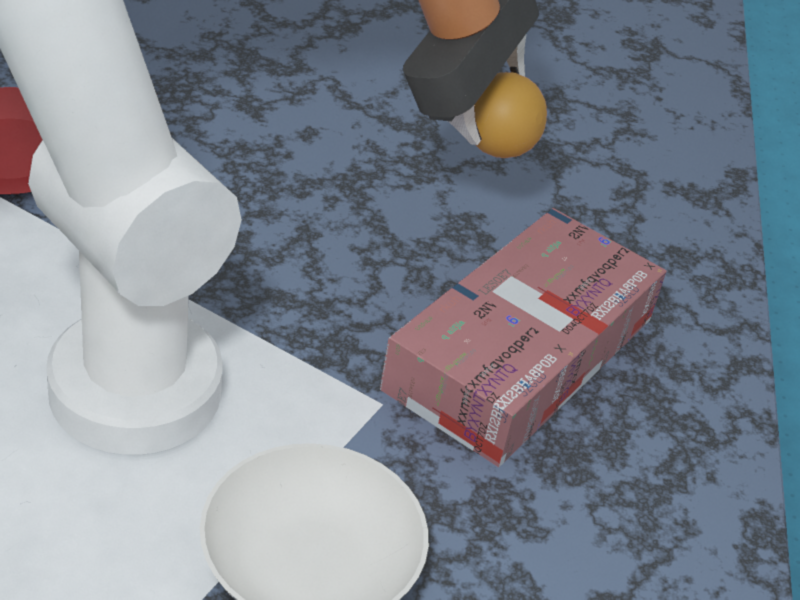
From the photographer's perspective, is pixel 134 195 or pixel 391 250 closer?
pixel 134 195

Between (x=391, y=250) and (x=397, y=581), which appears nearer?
(x=397, y=581)

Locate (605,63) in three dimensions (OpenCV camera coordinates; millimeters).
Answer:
(215, -247, 1394)

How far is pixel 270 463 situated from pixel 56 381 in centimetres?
15.9

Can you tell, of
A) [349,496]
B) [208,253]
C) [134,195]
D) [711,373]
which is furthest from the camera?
[711,373]

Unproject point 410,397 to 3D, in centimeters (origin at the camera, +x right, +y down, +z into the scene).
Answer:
(0.8, 7.1, 97.7)

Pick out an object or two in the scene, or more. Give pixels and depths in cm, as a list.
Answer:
- bowl (313, 527): 88.6 cm

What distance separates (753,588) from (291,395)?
351mm

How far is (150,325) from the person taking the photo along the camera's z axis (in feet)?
2.859

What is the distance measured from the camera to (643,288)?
103.7cm

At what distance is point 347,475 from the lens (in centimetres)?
90.2

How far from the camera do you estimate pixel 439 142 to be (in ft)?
4.091

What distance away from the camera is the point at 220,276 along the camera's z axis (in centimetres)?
106.7

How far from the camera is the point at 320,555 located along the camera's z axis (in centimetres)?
87.0

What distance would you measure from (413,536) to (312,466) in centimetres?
8.8

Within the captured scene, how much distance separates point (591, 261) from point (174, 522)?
1.279ft

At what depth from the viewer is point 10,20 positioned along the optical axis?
0.682 metres

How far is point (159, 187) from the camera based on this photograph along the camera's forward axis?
0.785m
